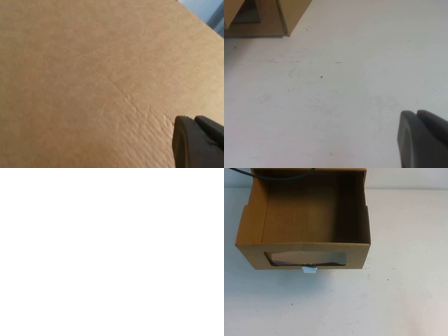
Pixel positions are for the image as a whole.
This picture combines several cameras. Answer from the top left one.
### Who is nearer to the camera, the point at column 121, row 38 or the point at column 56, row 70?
the point at column 56, row 70

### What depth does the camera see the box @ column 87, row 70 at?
about 17.2 centimetres

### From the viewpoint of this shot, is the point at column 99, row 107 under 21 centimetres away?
yes

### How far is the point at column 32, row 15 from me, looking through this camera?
about 19.0 centimetres

